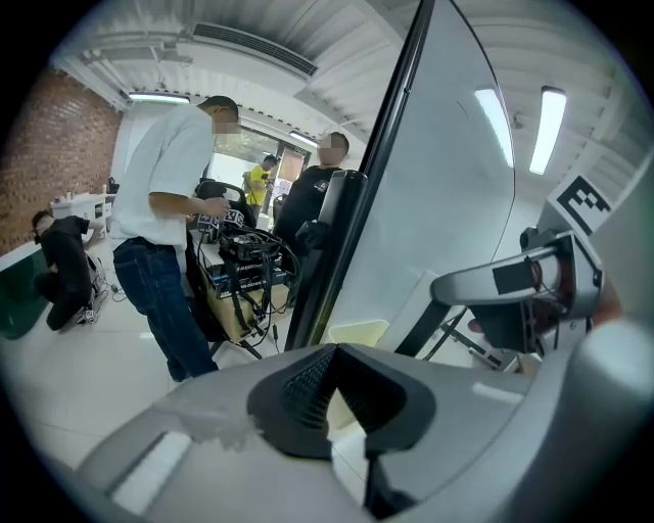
**Quick one: the point at 321,364 or the point at 394,229, which is farther out from the camera? Return JSON.**
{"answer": "point at 394,229"}

**Quick one: the point at 471,284 or the point at 421,168, which is farther out from the camera? Return JSON.**
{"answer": "point at 421,168"}

**Quick one: the point at 349,358 or the point at 411,378, which is farther out from the camera? Return JSON.**
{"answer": "point at 349,358"}

**Estimate the camera's range to the point at 394,364. Give it in m. Return JSON.**
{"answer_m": 0.066}

**Between the point at 349,358 and the point at 411,378, what's the distance, in m? Return JSON.**
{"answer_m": 0.040}

**Using depth, how far is the point at 394,229 from the point at 421,168, in m? Return JSON.**
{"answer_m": 0.081}

